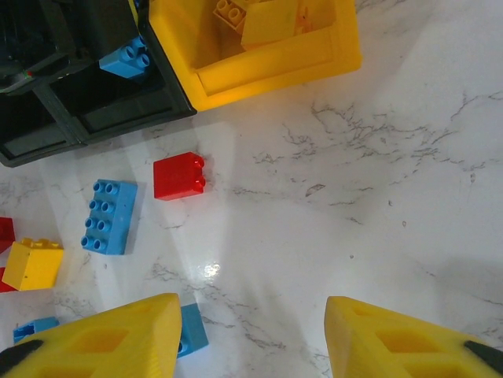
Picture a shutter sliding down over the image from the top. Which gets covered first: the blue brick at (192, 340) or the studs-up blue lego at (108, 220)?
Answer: the studs-up blue lego
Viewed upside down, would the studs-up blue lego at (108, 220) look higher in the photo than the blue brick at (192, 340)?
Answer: no
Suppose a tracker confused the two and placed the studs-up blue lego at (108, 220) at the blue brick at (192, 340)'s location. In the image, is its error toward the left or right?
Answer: right
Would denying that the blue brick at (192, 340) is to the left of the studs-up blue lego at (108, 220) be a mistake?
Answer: no
